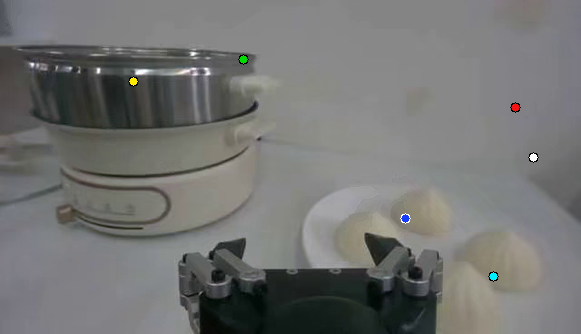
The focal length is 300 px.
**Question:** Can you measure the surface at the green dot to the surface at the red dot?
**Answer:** 55.7 centimetres

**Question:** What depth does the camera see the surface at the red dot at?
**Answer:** 60.0 centimetres

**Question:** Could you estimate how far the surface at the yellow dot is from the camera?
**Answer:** 29.7 centimetres

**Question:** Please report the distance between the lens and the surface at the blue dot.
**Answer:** 44.8 centimetres

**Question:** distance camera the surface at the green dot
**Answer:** 38.5 centimetres

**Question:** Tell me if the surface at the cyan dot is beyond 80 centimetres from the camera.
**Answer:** Nope

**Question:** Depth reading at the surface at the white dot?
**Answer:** 62.4 centimetres

